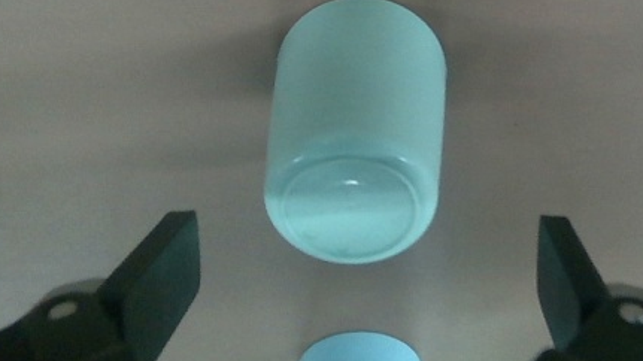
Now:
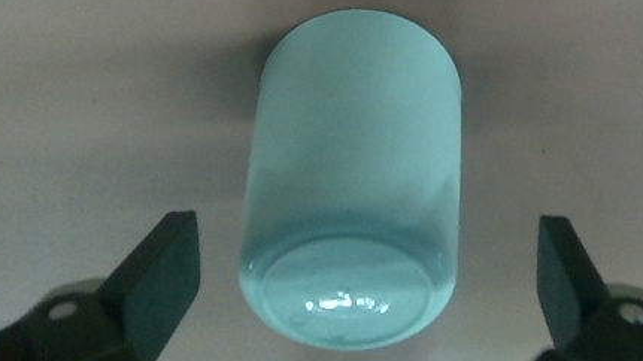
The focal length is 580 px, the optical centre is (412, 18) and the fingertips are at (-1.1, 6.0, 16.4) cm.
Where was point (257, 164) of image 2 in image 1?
[276, 118]
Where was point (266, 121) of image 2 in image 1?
[283, 86]
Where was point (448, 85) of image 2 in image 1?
[434, 58]
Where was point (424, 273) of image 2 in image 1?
[412, 189]
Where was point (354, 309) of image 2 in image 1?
[354, 225]
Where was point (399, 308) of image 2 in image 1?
[390, 223]
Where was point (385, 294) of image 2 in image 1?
[380, 211]
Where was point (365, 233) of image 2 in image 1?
[365, 156]
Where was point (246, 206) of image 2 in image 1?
[268, 152]
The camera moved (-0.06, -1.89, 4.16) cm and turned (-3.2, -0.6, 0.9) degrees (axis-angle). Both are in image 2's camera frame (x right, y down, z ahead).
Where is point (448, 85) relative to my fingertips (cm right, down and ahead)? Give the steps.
Match in image 1: (434, 58)
Lens distortion: small
Corrected for the turn = (434, 58) rotated by (3.2, 0.6, -0.9) degrees = (440, 25)
Shift in y = 25 - 85 = -60 px
Pixels from centre = 25 - 18 = 7 px
Depth = (focal length × move down - pixels from centre × move ahead) / shift = (580 × (-1.89) - 7 × 4.16) / (-60) = (-1096.2 - 29.12) / (-60) = -1125.32 / (-60) = 18.8 cm
Right of the camera = (x - centre x) × depth / focal length = (448 - 412) × 18.8 / 580 = 1.2 cm
Down from the camera = (y - centre y) × depth / focal length = (85 - 18) × 18.8 / 580 = 2.2 cm
Offset = (right, down, depth) - fingertips = (1.2, 2.2, 18.8) - (-1.1, 6.0, 16.4) = (2.3, -3.8, 2.4) cm
Is that point where the fingertips would close? no
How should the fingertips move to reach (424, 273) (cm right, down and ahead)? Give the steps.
Match in image 1: (412, 189)
Lens distortion: small
Corrected for the turn = (412, 189) rotated by (3.2, 0.6, -0.9) degrees = (420, 154)
Shift in y = 154 - 273 = -119 px
Pixels from centre = 154 - 18 = 136 px
Depth = (focal length × move down - pixels from centre × move ahead) / shift = (580 × (-1.89) - 136 × 4.16) / (-119) = (-1096.2 - 565.76) / (-119) = -1661.96 / (-119) = 14.0 cm
Right of the camera = (x - centre x) × depth / focal length = (424 - 412) × 14.0 / 580 = 0.3 cm
Down from the camera = (y - centre y) × depth / focal length = (273 - 18) × 14.0 / 580 = 6.2 cm
Offset = (right, down, depth) - fingertips = (0.3, 6.2, 14.0) - (-1.1, 6.0, 16.4) = (1.4, 0.2, -2.4) cm
Is that point where the fingertips would close? yes
